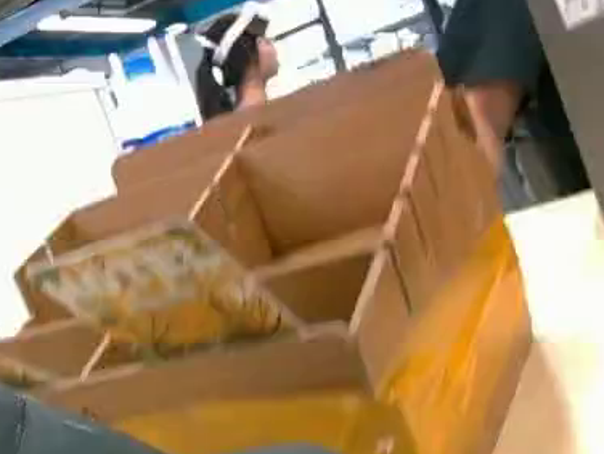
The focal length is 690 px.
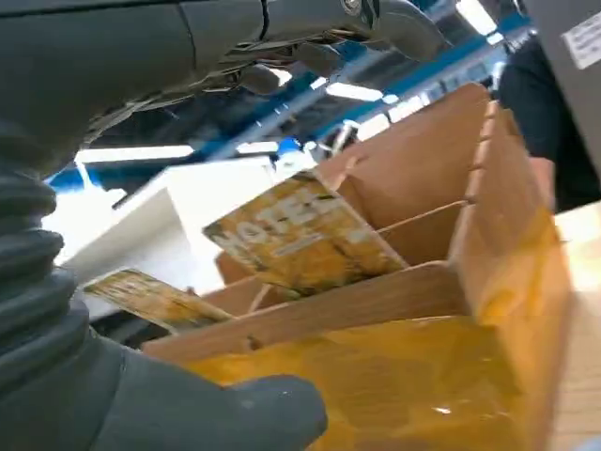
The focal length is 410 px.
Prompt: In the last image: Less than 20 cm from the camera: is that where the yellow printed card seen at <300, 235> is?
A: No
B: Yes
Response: B: Yes

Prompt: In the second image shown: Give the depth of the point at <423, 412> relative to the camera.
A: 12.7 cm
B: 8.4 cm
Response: A: 12.7 cm

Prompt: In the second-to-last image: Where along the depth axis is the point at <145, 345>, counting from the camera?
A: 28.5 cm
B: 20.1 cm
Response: B: 20.1 cm

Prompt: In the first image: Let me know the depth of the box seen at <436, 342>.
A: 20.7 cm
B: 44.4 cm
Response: A: 20.7 cm

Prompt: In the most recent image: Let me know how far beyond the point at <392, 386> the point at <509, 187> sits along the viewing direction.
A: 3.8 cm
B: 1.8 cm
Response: A: 3.8 cm

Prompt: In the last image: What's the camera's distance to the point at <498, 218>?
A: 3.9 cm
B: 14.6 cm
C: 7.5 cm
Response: B: 14.6 cm

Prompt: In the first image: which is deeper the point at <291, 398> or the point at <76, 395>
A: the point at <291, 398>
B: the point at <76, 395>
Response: B: the point at <76, 395>

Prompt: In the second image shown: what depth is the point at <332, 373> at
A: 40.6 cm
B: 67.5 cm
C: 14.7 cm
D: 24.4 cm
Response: C: 14.7 cm

